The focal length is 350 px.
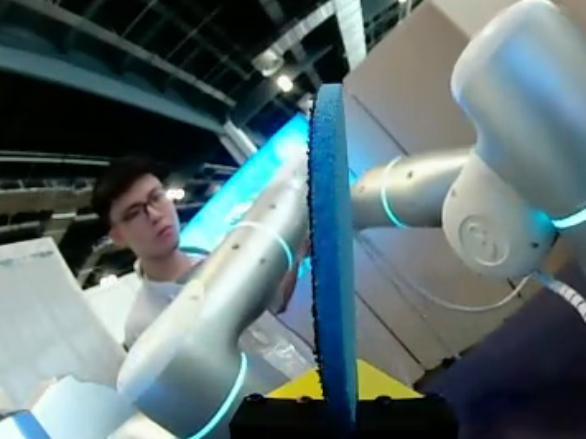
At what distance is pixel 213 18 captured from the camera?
5.404 m

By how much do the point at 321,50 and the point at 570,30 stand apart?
7806 mm

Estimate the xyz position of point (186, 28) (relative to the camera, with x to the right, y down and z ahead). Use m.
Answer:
(-1.968, -3.321, 5.245)

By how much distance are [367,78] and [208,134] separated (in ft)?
19.863

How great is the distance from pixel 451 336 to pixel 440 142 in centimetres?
121.7

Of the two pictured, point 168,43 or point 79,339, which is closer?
point 79,339

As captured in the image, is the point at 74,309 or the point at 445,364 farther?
the point at 74,309

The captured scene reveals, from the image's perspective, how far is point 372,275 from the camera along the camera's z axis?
80.69 inches

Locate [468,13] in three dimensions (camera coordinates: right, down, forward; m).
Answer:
(0.841, -1.071, 1.374)

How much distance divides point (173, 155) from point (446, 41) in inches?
265.04

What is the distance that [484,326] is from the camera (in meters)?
1.860

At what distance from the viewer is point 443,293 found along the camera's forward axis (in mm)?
1907

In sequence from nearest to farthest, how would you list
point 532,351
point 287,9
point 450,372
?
point 532,351 < point 450,372 < point 287,9

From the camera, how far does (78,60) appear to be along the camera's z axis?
4194mm

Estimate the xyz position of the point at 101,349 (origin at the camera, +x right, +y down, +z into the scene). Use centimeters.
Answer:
(-141.6, 89.5, 210.2)

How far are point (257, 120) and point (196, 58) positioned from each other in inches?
88.60

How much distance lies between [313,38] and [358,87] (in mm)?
6032

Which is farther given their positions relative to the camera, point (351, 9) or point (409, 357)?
point (351, 9)

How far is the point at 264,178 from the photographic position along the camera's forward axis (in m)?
1.785

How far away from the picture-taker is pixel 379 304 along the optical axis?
6.811 ft

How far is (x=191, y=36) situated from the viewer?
215.44 inches

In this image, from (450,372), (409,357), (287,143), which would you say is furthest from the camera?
(409,357)

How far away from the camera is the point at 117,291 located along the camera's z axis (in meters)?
2.962
